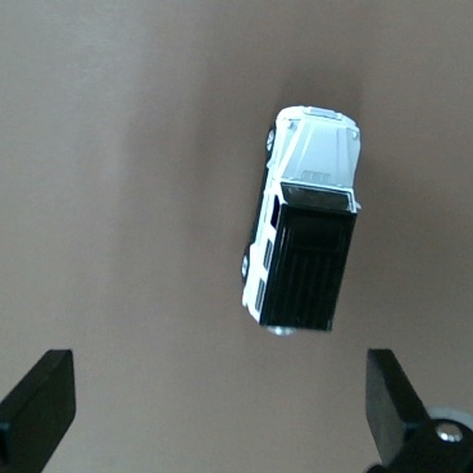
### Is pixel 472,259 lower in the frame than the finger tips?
No.

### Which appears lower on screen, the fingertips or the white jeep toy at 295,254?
In the photo, the fingertips appear lower than the white jeep toy at 295,254.

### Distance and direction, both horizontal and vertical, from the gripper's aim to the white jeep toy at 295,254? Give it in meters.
For the TCP to aim directly at the white jeep toy at 295,254, the required in-plane correction is 0.033 m to the right and 0.009 m up.

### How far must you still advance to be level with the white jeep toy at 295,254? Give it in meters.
For the fingertips to be even with the white jeep toy at 295,254, the arm must advance 0.103 m.

